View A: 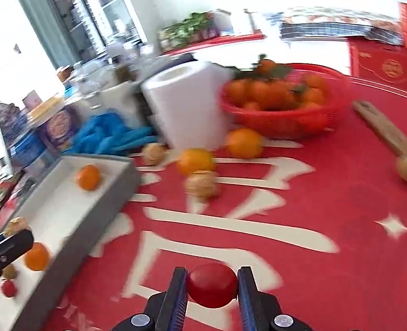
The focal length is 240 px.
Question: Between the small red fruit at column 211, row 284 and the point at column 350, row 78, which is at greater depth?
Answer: point at column 350, row 78

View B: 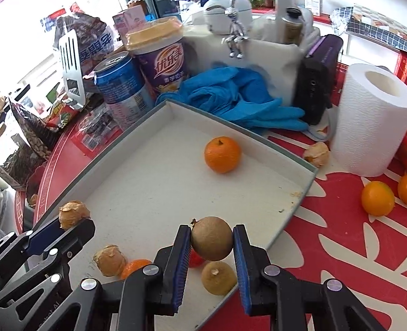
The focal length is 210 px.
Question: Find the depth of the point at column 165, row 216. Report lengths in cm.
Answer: 19.4

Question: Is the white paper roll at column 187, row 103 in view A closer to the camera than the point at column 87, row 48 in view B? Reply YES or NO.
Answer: YES.

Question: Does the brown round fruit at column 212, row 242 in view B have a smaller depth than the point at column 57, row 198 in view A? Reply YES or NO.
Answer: YES.

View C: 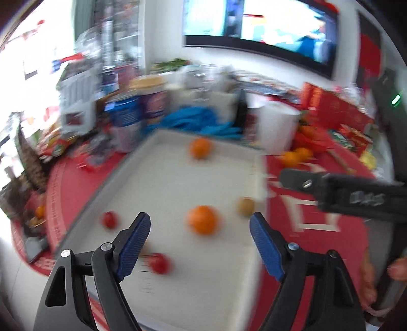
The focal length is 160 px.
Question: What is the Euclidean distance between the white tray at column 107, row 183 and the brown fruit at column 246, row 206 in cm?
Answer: 18.3

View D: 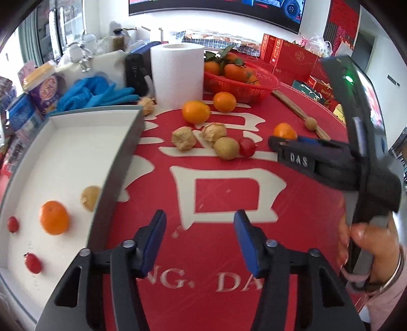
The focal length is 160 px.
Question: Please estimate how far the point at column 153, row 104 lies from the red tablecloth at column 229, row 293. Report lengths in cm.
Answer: 24.9

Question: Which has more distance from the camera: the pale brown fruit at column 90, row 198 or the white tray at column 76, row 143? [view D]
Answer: white tray

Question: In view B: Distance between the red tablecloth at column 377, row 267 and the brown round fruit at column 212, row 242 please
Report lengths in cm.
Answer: 15.8

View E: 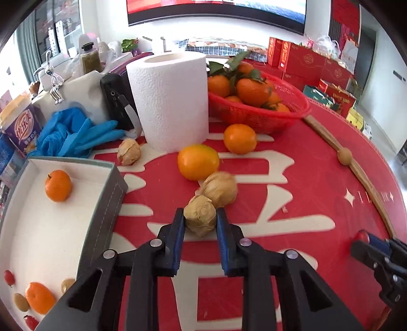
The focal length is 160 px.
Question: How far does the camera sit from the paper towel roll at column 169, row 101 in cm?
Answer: 12.5

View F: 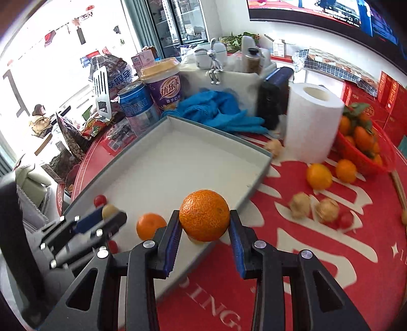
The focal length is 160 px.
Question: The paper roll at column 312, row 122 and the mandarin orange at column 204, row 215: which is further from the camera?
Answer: paper roll

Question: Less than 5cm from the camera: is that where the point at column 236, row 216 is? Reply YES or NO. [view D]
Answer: NO.

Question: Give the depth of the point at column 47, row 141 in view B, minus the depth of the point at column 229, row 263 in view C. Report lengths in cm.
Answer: 20.2

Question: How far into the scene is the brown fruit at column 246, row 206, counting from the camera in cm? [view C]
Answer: 18.0

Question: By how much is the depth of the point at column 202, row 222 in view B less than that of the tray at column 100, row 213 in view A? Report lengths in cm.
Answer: 12.8

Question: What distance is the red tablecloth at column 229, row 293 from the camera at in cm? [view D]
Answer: 10.1

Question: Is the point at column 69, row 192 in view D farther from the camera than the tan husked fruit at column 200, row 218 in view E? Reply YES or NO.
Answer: YES.

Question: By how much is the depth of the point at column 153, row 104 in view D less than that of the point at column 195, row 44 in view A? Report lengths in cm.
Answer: 153.7

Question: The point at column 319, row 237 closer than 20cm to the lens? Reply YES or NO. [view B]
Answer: YES.

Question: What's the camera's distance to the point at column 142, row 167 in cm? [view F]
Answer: 24.9

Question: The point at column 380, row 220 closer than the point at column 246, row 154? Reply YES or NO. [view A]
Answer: YES.

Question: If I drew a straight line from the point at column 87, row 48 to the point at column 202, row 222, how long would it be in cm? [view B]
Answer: 40.3

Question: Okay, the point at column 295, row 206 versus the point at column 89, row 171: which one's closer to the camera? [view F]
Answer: point at column 295, row 206

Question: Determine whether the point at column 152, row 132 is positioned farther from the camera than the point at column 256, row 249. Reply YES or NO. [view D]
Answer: YES.

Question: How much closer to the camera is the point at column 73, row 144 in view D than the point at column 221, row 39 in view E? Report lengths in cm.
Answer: 89.6

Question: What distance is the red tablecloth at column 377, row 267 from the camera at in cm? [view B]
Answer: 11.7

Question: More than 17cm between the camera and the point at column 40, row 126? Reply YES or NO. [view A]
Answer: YES.

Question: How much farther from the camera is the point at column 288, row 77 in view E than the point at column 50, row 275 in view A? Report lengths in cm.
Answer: 77.2

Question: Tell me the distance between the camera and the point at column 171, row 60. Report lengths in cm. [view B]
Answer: 24.0

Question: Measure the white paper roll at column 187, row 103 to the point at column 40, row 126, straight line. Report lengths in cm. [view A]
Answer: 28.6

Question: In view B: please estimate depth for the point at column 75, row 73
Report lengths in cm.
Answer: 26.4

